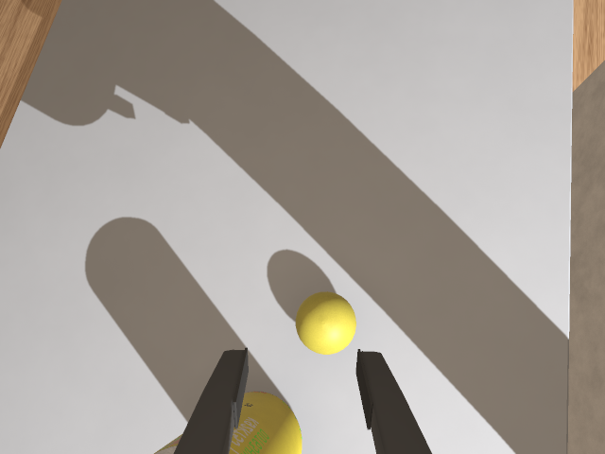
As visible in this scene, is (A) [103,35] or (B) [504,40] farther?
(A) [103,35]

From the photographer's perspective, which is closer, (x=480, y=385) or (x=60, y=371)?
(x=480, y=385)

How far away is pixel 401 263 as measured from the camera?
271mm

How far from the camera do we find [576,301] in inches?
31.21

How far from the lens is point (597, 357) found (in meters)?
0.698

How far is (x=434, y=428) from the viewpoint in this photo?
240 mm

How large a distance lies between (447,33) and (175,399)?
15.22 inches

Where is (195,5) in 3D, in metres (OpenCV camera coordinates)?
(-0.112, -0.231, 0.364)

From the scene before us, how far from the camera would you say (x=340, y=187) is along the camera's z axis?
0.293m

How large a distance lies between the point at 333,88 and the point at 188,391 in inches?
11.09

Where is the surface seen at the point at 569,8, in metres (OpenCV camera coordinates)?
(0.234, -0.191, 0.306)

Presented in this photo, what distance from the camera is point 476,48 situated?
309 mm

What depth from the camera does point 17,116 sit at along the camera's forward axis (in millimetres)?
359

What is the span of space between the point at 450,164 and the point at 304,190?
0.121m

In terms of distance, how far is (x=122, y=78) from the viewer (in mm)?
353

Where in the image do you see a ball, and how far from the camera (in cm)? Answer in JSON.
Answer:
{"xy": [325, 323], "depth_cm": 22.6}

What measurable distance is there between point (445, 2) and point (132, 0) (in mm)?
323

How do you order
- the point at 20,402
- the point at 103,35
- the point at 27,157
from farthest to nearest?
the point at 103,35 → the point at 27,157 → the point at 20,402
